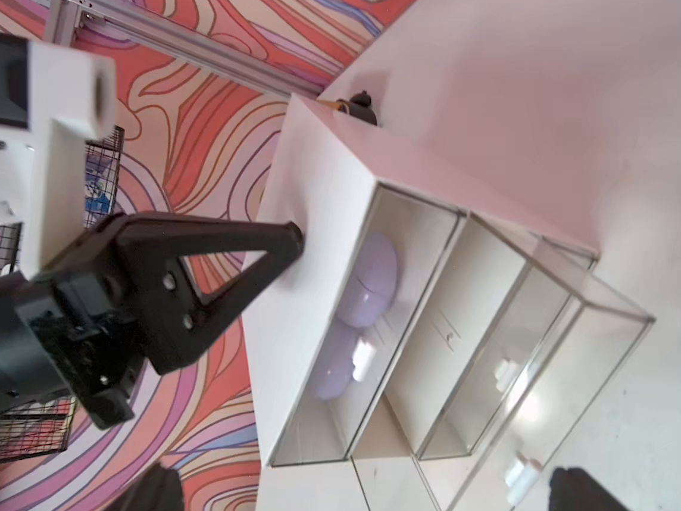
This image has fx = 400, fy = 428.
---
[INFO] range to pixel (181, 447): 64.5 cm
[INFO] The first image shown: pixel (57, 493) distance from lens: 57.4 cm
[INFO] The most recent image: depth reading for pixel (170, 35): 61.9 cm
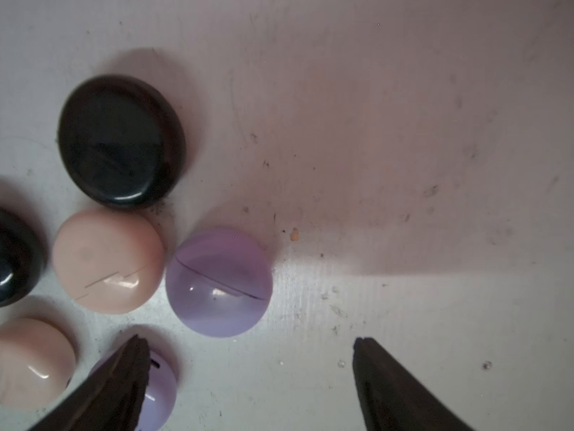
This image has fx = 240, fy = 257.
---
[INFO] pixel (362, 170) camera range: 11.3 cm
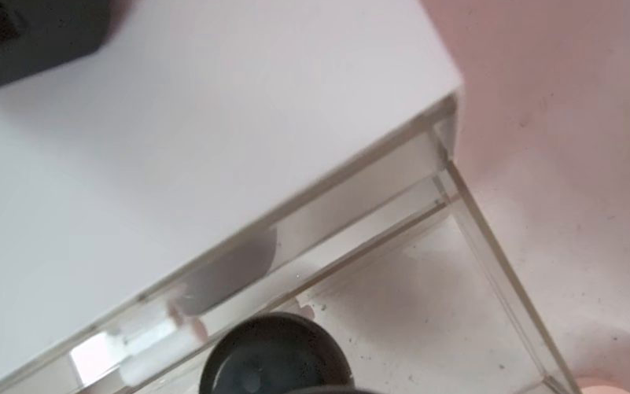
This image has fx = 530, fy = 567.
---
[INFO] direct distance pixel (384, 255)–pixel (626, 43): 12.9 cm
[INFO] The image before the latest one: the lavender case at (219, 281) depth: 9.8 cm
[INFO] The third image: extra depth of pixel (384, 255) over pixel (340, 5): 13.0 cm
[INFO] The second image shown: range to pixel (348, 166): 11.2 cm
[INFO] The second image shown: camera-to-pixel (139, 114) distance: 8.3 cm
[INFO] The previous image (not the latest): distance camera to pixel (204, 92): 9.8 cm
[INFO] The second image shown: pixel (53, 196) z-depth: 10.3 cm
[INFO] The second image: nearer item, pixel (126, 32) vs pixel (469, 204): Pixel (126, 32)
